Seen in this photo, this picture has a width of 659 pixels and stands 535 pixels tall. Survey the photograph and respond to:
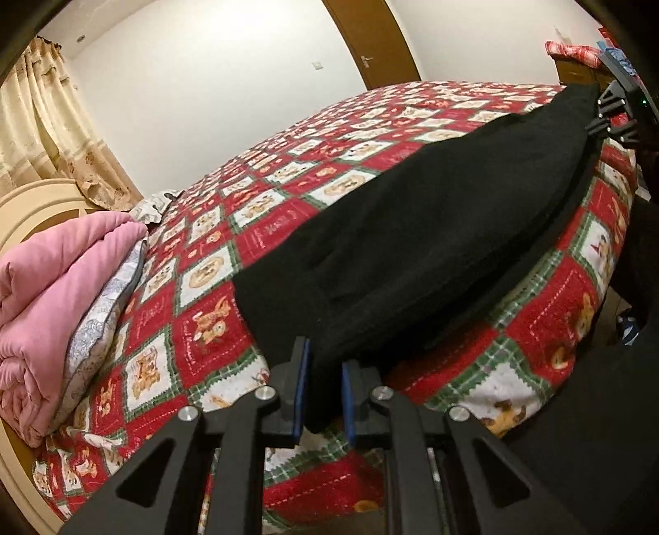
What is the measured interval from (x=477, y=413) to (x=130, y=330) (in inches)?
14.94

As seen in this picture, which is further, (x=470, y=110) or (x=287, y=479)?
(x=470, y=110)

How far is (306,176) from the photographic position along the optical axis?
1.234 feet

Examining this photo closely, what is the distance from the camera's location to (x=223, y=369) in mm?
165

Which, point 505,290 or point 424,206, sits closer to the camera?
point 505,290

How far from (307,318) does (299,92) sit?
2595 mm

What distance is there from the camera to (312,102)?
6.732ft

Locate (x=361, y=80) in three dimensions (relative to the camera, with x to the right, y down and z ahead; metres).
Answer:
(0.424, -2.193, 2.087)

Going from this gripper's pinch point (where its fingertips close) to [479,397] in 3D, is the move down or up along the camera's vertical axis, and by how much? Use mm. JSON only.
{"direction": "down", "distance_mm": 21}

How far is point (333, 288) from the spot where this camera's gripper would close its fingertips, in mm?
40

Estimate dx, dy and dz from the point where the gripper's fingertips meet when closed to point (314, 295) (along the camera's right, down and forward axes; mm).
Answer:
(-5, -25, 27)

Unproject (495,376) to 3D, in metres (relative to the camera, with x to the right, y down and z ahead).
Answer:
(0.084, 0.046, 0.094)

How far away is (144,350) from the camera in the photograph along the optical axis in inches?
8.62

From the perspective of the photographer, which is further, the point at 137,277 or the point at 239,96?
the point at 239,96

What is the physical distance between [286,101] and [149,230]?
1.97 m

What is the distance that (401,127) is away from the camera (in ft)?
1.43

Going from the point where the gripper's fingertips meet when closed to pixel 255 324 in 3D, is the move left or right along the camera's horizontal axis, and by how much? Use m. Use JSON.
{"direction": "left", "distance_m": 0.044}

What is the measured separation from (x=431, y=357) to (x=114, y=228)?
0.66 metres

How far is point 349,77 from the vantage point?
203.2 cm

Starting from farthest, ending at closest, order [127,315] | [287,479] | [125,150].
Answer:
[125,150], [127,315], [287,479]

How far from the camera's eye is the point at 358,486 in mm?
89

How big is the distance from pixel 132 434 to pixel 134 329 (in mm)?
157

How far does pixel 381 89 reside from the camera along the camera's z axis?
3.830ft

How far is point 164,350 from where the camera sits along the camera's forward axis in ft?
0.67

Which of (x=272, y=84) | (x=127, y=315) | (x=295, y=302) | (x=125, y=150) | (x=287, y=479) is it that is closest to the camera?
(x=287, y=479)

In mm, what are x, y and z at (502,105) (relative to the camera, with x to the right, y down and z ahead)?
(393, -383, 339)

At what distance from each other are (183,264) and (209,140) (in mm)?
2121
